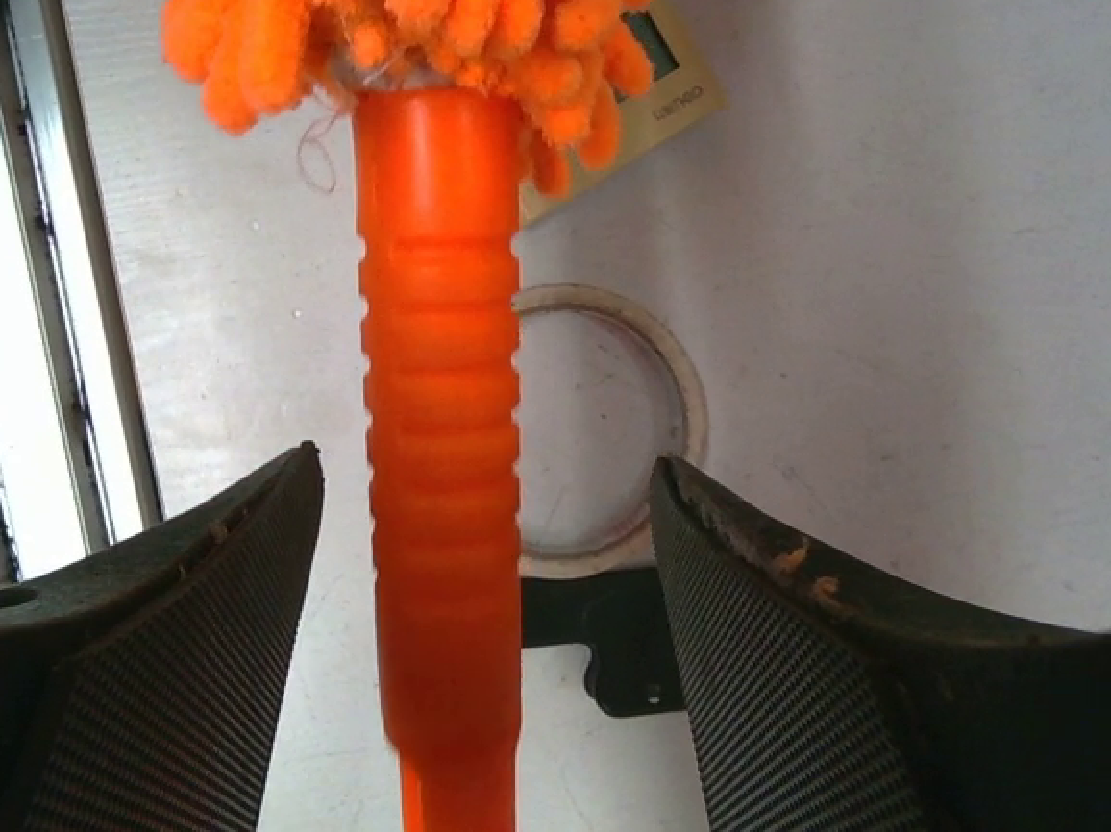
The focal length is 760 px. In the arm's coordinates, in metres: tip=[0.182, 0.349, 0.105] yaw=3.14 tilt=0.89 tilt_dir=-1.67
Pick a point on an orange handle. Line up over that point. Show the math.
Orange handle: at (439, 164)
Spot straight below the gripper: (485, 467)
Error right in the image ≈ -0.011 m
Error up in the image ≈ 0.048 m
Image right, in the arm's axes = (cos(yaw), sin(yaw)) = (cos(3.14), sin(3.14)) = (-1.000, 0.002)
Image up, in the arm's axes = (-sin(yaw), cos(yaw)) = (-0.002, -1.000)
Move = error right × image right + error up × image up = -0.011 × (-1.000, 0.002) + 0.048 × (-0.002, -1.000) = (0.011, -0.048) m
New position = tip + move = (0.182, 0.349) + (0.011, -0.048) = (0.193, 0.301) m
Distance to move = √(0.011² + (-0.048)²) = 0.049 m
Lined up before moving (within 0.02 m)? 0.049 ≥ 0.02, so no
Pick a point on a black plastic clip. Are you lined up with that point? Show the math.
Black plastic clip: at (614, 611)
Spot straight below the gripper: (485, 467)
Error right in the image ≈ 0.052 m
Error up in the image ≈ -0.056 m
Image right, in the arm's axes = (cos(yaw), sin(yaw)) = (cos(3.14), sin(3.14)) = (-1.000, 0.002)
Image up, in the arm's axes = (-sin(yaw), cos(yaw)) = (-0.002, -1.000)
Move = error right × image right + error up × image up = 0.052 × (-1.000, 0.002) + (-0.056) × (-0.002, -1.000) = (-0.052, 0.056) m
New position = tip + move = (0.182, 0.349) + (-0.052, 0.056) = (0.130, 0.405) m
Distance to move = √((-0.052)² + 0.056²) = 0.076 m
Lined up (within 0.02 m)? 0.076 ≥ 0.02, so no
